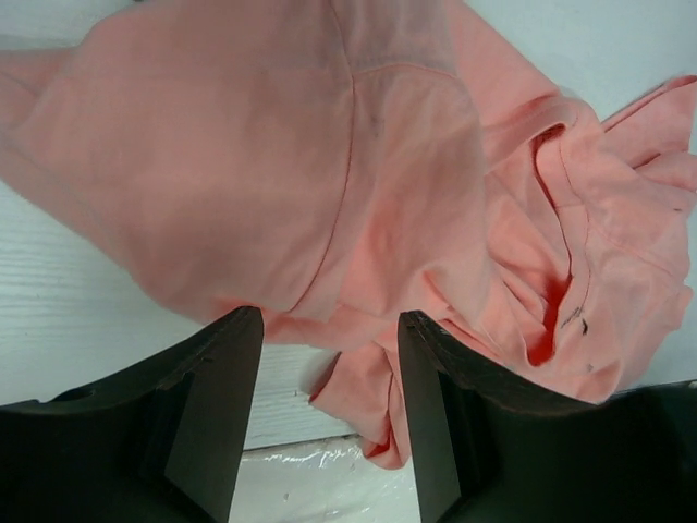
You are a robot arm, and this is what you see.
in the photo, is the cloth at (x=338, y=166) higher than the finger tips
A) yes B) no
A
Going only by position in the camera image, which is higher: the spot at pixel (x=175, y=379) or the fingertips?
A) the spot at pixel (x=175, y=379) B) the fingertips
B
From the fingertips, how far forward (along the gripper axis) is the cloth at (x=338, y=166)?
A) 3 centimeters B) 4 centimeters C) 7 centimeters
C
